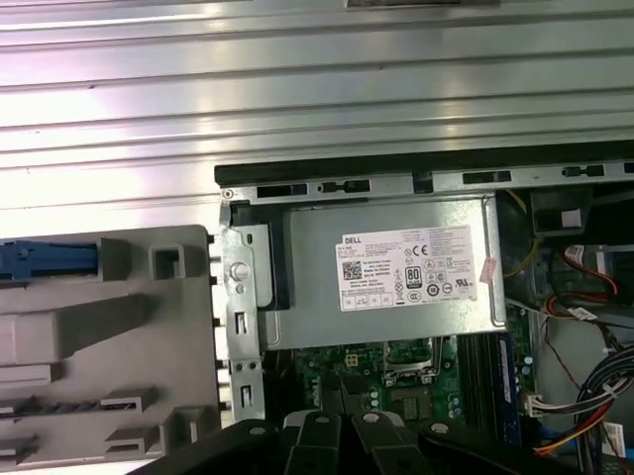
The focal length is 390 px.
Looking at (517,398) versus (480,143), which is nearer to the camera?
(517,398)

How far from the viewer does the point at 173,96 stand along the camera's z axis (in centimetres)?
38.2

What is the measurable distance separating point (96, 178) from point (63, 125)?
63 mm

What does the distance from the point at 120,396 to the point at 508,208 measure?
0.392 meters

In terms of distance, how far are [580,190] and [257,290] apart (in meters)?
0.192

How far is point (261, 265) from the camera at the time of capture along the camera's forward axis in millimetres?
207

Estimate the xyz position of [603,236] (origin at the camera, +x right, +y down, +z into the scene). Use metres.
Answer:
(0.214, -0.004, 0.288)

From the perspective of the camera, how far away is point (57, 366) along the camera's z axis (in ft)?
1.174

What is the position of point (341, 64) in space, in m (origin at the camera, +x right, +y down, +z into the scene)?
(0.026, -0.176, 0.388)

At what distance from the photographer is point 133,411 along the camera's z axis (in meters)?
0.340

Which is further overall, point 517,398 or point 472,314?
point 517,398

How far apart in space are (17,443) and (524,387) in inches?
18.03

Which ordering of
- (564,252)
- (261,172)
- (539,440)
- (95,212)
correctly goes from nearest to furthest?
(261,172)
(564,252)
(539,440)
(95,212)

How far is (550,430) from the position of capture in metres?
0.338

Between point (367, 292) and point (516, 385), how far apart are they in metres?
0.216

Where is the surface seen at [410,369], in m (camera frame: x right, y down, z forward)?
(0.086, 0.115, 0.353)

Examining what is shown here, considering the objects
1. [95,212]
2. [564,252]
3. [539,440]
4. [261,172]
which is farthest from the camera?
[95,212]

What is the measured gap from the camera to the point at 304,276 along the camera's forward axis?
218 mm

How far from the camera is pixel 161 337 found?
0.366 metres

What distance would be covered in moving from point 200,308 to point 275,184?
0.663ft

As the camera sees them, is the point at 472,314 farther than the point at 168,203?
No

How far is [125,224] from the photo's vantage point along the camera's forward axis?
0.376m

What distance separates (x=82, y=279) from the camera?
325 mm
